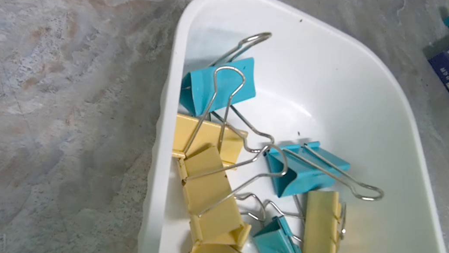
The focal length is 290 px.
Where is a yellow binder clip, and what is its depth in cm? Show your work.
Pixel: (217, 225)
Endpoints: (189, 211), (231, 192)
Size in the image = √((231 − 189)² + (211 − 192)²) = 46 px
True size ≈ 2.5 cm
Depth = focal length × true size / size in the image = 290 × 2.5 / 46 = 15.8 cm
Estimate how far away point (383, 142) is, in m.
0.200
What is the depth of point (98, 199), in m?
0.160
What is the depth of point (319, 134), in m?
0.233
